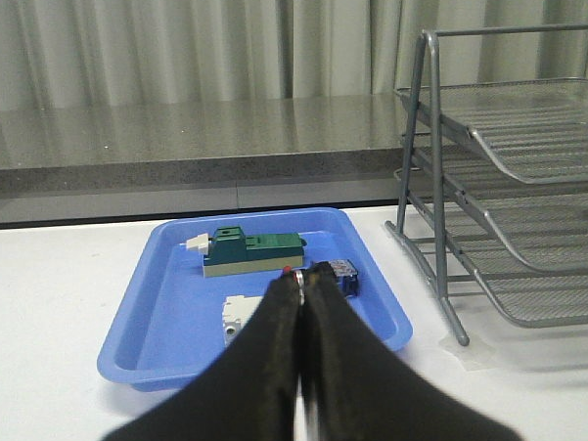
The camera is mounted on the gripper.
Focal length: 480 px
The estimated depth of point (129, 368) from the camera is 41.5 centimeters.
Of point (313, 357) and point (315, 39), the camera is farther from point (315, 39).
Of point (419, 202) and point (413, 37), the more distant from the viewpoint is point (413, 37).
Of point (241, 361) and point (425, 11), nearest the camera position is point (241, 361).
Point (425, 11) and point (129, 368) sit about 116.6 centimeters from each other.
